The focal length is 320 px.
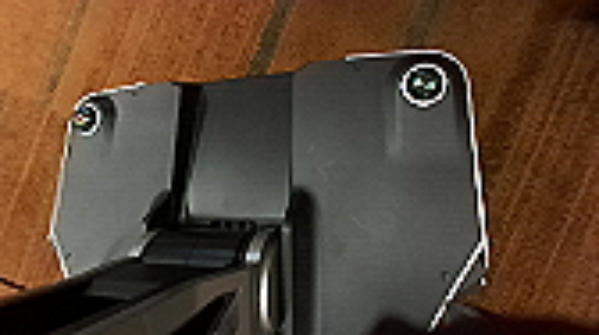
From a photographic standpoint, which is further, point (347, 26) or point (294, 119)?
point (347, 26)

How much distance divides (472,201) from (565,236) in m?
0.369

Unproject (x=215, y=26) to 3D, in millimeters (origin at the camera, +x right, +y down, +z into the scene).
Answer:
(-205, -350, 798)

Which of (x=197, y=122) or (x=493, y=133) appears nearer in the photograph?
(x=197, y=122)

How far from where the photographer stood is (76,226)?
0.523m

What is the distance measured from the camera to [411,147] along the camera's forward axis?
15.63 inches

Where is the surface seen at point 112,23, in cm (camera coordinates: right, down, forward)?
(-51.5, -40.0, 88.9)

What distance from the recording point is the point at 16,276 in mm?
923

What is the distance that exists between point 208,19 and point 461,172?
70.5cm

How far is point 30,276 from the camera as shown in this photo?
909 mm

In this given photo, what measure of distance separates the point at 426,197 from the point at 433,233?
4.2 centimetres

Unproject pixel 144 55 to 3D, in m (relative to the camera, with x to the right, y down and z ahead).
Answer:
(-0.407, -0.297, 0.850)

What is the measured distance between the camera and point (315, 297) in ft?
1.269

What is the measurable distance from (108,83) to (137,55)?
11.4cm

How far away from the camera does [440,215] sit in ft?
1.237

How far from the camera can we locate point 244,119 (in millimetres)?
506

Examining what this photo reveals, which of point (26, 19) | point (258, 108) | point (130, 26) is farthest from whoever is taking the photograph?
point (26, 19)

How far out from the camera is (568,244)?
1.917 feet

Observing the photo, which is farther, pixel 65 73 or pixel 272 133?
pixel 65 73

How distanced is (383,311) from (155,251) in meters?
0.265

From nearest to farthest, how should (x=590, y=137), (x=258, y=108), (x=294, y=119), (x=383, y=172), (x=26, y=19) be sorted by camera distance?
1. (x=383, y=172)
2. (x=294, y=119)
3. (x=258, y=108)
4. (x=590, y=137)
5. (x=26, y=19)

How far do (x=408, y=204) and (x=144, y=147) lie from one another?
0.404m

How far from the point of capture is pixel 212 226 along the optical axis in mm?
475
